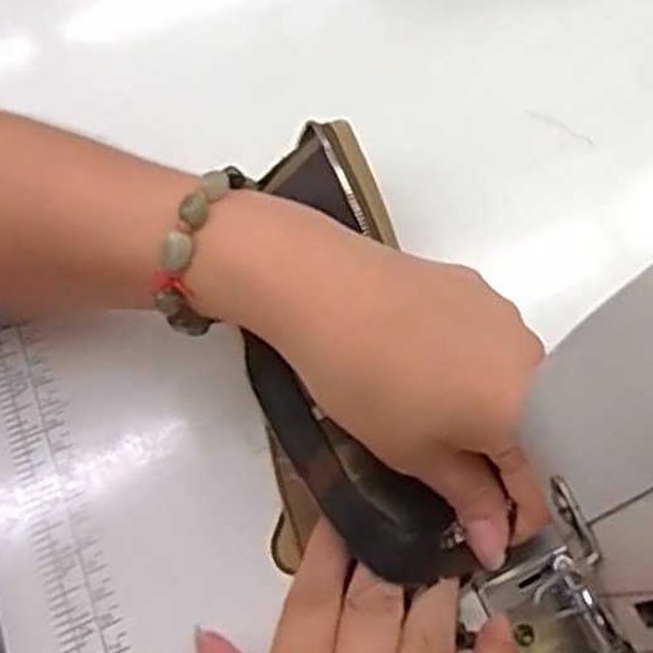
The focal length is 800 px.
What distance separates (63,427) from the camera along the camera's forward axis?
336mm

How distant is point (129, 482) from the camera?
33.0 centimetres

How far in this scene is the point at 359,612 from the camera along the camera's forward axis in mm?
286

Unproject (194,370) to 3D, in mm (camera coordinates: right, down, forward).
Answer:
(-56, 18, 345)

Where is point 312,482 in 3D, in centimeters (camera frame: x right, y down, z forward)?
(-0.5, 5.6, 29.9)

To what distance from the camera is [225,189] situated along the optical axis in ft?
0.913

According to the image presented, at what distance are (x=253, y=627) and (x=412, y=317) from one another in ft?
0.444

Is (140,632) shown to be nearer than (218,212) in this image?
No

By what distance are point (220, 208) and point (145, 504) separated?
0.421ft

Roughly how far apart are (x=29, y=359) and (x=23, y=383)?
0.010 m

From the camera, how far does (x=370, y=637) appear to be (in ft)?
0.918

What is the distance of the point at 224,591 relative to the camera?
31.6 centimetres

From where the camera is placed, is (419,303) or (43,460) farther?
(43,460)

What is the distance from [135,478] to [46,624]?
0.059 meters

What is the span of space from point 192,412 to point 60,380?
0.190ft

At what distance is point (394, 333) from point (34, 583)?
0.558 ft

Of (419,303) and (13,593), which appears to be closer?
(419,303)

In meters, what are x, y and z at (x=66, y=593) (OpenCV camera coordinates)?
(-0.097, 0.098, 0.313)

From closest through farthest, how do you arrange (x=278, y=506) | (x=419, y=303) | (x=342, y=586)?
1. (x=419, y=303)
2. (x=342, y=586)
3. (x=278, y=506)

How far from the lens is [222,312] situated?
27.2 cm

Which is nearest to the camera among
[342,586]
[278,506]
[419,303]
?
[419,303]

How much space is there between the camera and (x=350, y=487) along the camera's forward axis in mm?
288

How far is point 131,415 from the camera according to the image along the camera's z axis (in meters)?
0.338
